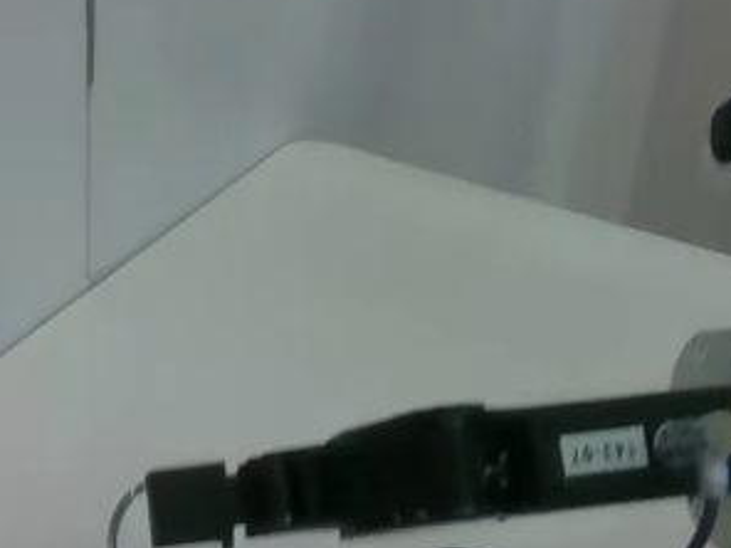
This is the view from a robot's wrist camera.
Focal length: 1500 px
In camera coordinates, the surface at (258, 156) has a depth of 0.83m.
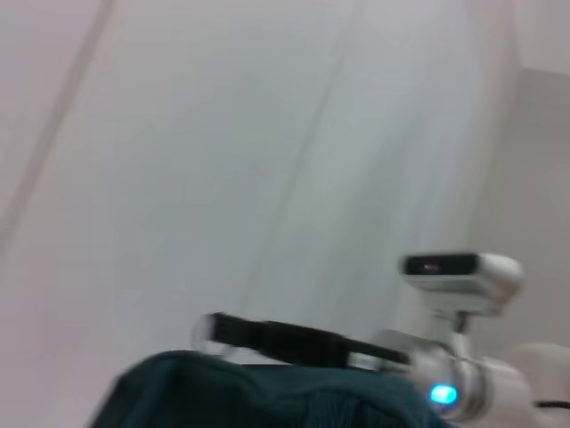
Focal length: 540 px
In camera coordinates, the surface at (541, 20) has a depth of 1.56m.
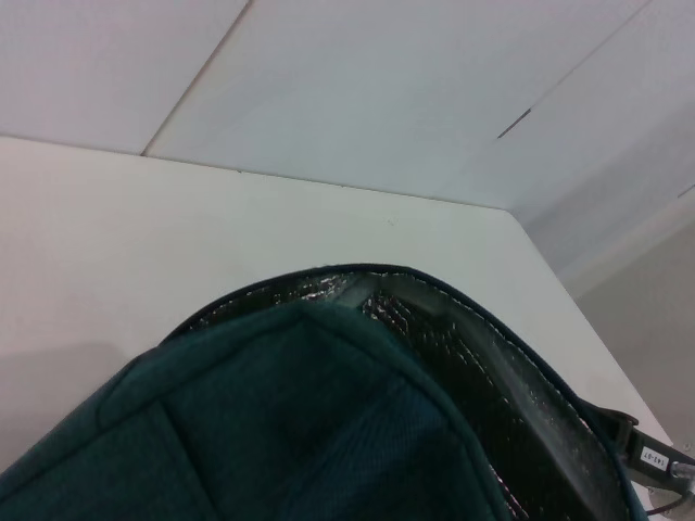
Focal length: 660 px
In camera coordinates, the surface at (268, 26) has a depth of 0.42m.
